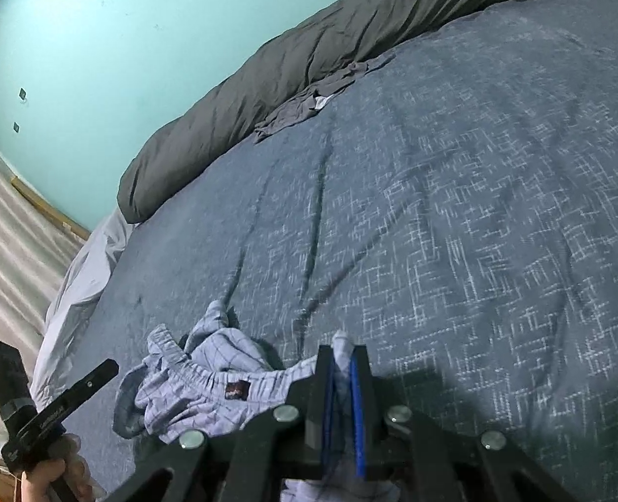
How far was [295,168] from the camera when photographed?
419 mm

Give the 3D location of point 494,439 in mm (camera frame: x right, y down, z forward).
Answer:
(45, 46, 54)

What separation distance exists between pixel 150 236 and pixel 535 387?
962 mm

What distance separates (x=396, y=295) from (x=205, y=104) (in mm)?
886

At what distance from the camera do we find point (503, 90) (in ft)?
0.77

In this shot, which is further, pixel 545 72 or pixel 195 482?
pixel 545 72

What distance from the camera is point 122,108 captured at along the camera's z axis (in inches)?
41.83

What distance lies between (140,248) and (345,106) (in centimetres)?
75.3

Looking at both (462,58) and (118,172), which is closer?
(462,58)

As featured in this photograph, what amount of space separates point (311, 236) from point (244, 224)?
158 millimetres

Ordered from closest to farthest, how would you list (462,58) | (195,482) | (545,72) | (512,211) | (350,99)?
(195,482) → (512,211) → (545,72) → (462,58) → (350,99)

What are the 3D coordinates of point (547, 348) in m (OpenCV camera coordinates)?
(0.110, 0.044, 0.103)

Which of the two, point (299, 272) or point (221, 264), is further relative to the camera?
point (221, 264)

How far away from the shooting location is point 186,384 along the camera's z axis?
196 millimetres

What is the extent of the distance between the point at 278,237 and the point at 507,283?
0.753 ft

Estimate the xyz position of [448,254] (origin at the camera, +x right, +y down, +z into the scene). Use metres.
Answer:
(0.085, 0.001, 0.174)

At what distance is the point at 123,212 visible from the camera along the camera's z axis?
1079mm

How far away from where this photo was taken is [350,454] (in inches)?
3.63

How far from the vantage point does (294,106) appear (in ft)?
2.10

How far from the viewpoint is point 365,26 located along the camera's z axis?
0.54 meters

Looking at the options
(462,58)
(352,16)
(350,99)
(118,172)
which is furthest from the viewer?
(118,172)

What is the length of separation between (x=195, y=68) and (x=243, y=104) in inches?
17.95

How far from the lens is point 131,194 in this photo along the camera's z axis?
3.331ft
